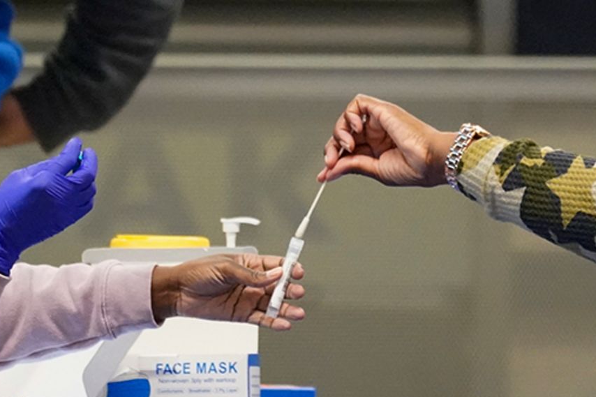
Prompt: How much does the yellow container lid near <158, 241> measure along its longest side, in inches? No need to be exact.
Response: 5 in

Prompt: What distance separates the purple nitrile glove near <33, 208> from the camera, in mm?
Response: 2050 mm

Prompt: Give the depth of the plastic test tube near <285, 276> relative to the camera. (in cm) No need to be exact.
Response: 221 cm

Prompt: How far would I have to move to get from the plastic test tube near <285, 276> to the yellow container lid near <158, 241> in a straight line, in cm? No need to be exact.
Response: 33 cm

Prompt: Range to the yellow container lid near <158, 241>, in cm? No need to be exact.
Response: 250 cm

